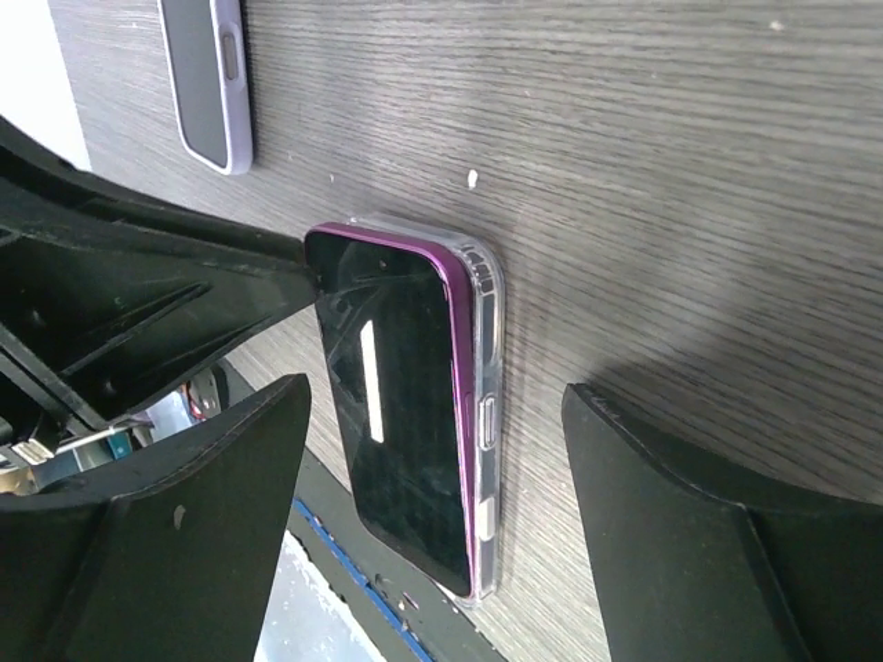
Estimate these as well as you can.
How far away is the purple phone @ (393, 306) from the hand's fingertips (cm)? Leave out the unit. 3.4
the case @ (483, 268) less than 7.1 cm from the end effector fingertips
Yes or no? yes
